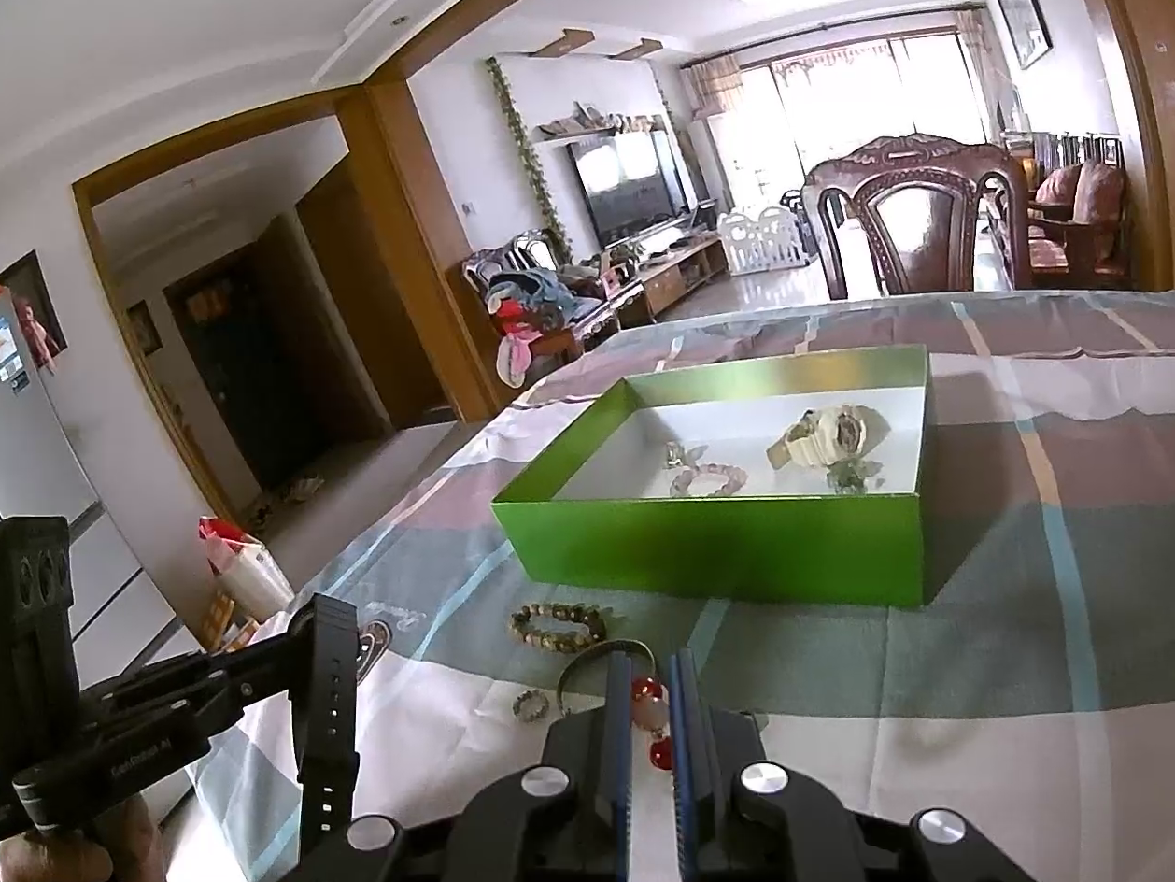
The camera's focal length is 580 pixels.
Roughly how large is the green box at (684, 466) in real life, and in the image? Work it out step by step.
True span: about 28.6 cm
Endpoints: (532, 461), (923, 476)
Span in the image = sqrt((923 - 532)^2 + (476 - 461)^2) = 391 px
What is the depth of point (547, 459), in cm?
43.0
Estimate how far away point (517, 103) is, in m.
3.264
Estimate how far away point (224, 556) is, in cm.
189.8
